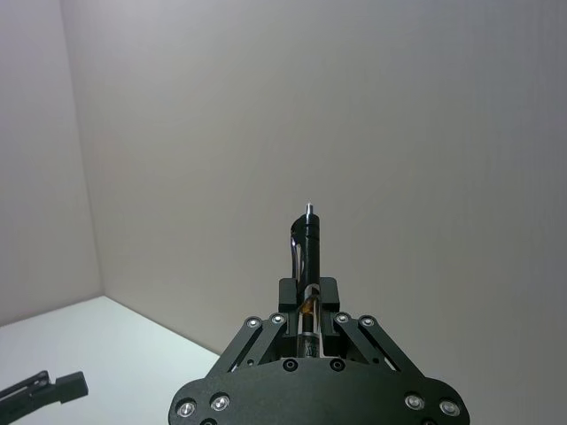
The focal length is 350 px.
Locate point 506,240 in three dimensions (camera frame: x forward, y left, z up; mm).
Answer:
(255, -163, -21)

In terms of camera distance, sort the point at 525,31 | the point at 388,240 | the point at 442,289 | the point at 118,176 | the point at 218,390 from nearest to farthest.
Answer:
the point at 218,390 → the point at 525,31 → the point at 442,289 → the point at 388,240 → the point at 118,176

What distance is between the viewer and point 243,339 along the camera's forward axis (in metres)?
0.143

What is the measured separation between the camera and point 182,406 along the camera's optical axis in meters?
0.107

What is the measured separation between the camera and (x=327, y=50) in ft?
1.089

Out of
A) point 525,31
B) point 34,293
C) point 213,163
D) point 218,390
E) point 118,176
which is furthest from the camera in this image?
point 34,293

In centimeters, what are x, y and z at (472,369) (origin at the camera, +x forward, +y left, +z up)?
(28.6, -15.5, -13.1)

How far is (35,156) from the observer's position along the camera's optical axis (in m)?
0.757

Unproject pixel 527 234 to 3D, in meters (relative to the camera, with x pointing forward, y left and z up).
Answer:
(0.245, -0.172, -0.015)

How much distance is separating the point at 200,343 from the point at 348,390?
0.526 metres

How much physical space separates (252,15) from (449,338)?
15.26 inches

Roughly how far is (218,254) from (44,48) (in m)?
0.642

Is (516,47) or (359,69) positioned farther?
(359,69)

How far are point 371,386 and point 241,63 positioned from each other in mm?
392

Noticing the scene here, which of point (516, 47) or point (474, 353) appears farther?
point (474, 353)

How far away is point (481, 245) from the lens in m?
0.267

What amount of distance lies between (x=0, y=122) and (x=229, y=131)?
1.911 feet

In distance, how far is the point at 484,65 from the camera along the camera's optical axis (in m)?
0.247

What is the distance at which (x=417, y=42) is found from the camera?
0.276 m

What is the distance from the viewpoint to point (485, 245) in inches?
10.46

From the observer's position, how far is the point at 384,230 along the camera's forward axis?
321 millimetres

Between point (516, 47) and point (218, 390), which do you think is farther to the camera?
point (516, 47)
